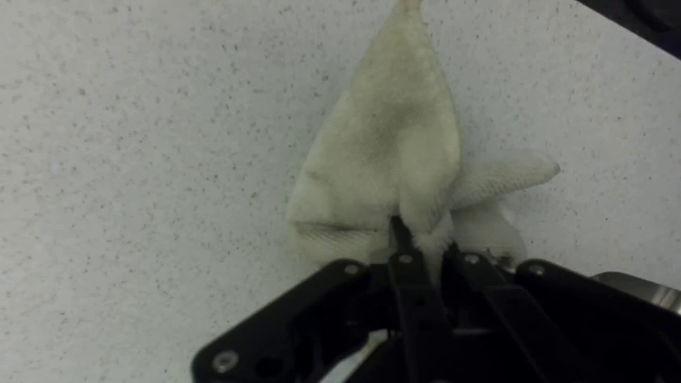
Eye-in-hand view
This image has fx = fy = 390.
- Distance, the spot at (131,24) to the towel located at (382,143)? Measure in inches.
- about 5.6 in
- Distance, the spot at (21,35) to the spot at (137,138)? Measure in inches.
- about 2.6 in
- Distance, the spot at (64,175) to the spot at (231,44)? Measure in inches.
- about 4.5 in
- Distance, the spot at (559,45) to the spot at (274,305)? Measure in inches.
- about 9.3 in
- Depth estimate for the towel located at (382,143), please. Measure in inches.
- about 6.2 in
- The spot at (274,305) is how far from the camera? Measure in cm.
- about 10.3 cm
